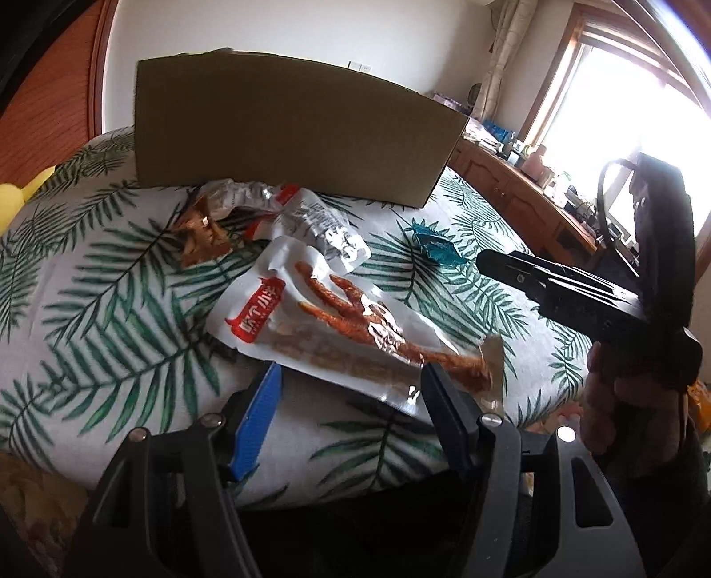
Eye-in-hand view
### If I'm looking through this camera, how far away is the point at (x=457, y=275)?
about 227 millimetres

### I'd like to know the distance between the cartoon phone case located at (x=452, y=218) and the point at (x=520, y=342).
not in view

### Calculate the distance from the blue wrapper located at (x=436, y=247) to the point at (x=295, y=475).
about 188 millimetres

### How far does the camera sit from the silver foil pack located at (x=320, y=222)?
about 179 millimetres

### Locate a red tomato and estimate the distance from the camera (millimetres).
red tomato not found

